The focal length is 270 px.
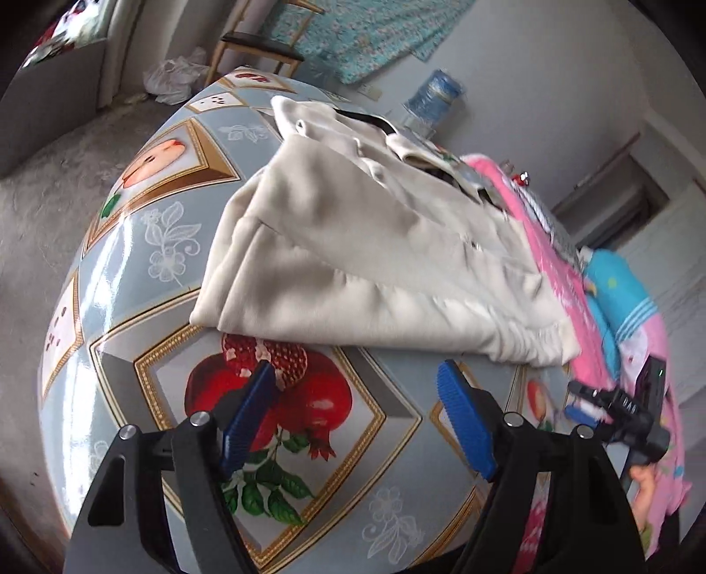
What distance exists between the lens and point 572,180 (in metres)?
1.835

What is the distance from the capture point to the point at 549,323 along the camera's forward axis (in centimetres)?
34.7

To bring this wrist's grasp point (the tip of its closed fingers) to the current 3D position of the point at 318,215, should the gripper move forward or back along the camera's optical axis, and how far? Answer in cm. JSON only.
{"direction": "forward", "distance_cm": 3.9}

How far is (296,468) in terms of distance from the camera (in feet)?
0.344

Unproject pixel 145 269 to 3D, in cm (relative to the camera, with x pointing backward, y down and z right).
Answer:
(-11.3, -1.5, -11.0)

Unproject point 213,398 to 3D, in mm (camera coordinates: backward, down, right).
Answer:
(-104, 45, -62)

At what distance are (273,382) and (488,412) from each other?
0.084 m

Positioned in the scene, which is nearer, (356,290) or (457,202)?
(356,290)

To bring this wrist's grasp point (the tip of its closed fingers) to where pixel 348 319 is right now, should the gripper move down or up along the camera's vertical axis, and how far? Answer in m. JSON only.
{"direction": "up", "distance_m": 0.023}

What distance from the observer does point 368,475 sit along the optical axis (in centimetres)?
11.9

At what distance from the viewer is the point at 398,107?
5.139 ft

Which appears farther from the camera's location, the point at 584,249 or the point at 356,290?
the point at 584,249

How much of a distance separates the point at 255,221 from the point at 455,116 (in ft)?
6.963

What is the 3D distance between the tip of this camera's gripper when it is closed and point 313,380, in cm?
2.2

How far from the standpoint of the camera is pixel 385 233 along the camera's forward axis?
207 mm

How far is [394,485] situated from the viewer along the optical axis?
122mm

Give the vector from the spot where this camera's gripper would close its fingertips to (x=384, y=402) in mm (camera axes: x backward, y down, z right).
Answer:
(-19, 26, 19)

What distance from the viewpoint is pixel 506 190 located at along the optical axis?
693mm

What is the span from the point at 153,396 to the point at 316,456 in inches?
3.15

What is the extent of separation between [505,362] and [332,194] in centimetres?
23.5

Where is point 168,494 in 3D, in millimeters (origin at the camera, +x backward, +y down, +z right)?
(-70, 81, -76)

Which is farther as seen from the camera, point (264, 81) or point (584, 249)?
point (584, 249)

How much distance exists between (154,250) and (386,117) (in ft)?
6.664

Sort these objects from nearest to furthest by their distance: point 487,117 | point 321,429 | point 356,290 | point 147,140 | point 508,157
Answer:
point 321,429 < point 356,290 < point 147,140 < point 487,117 < point 508,157

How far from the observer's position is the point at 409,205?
25.6 centimetres

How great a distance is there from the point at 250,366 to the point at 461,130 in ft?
7.326

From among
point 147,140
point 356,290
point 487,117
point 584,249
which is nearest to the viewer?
point 356,290
